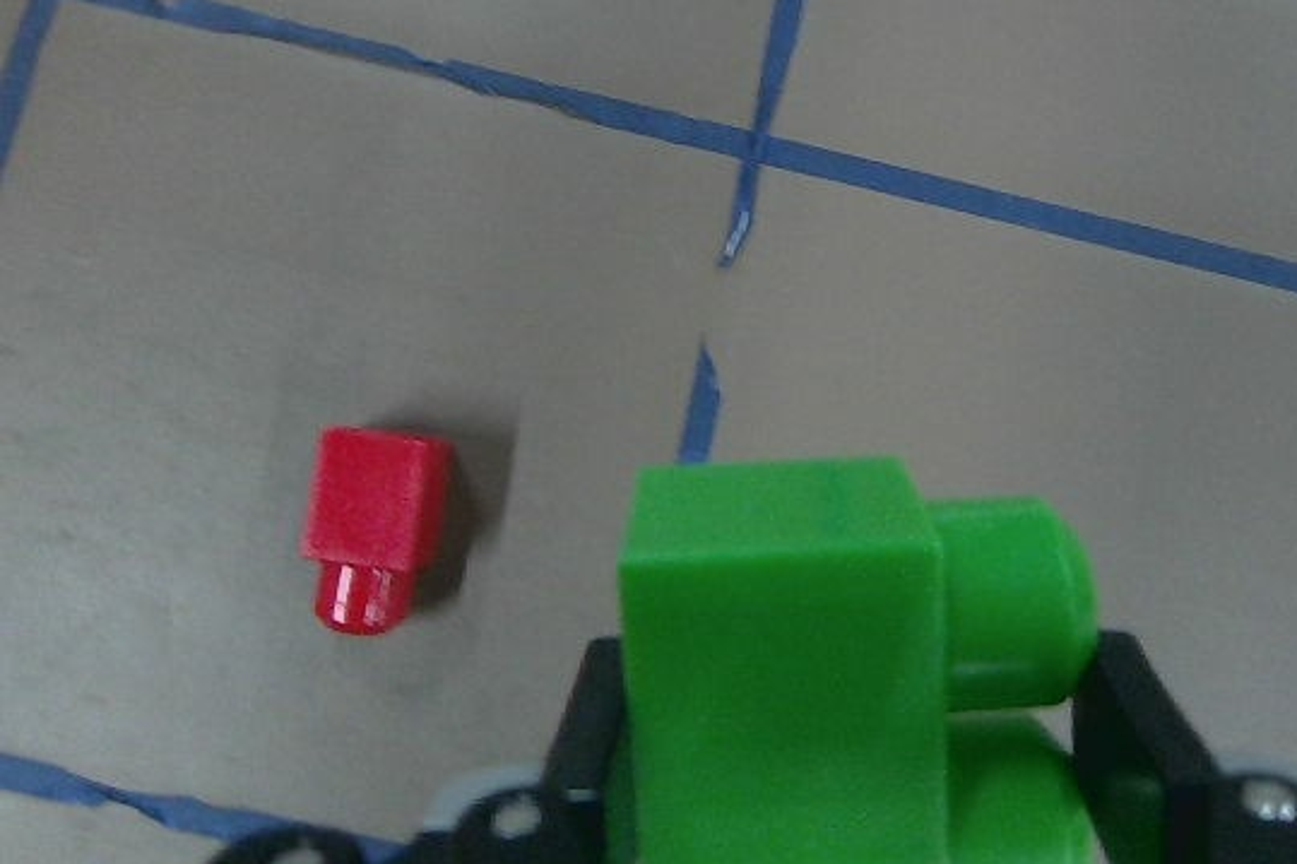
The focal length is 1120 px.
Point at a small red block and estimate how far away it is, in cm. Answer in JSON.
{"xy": [381, 482], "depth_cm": 31.9}
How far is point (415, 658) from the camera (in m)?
0.344
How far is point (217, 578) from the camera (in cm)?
34.4
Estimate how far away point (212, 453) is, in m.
0.349
